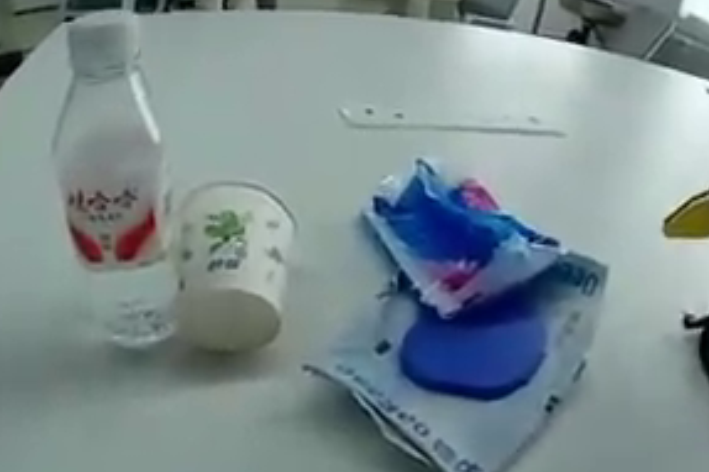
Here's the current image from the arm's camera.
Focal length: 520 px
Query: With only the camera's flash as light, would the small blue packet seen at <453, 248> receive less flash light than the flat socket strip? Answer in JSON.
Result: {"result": "no"}
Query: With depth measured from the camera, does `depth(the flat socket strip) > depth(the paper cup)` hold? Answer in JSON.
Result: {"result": "yes"}
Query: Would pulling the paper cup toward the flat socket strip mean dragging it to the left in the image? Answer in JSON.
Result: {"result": "no"}
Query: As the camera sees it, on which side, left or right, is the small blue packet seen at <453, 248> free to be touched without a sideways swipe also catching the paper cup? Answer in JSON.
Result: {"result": "right"}
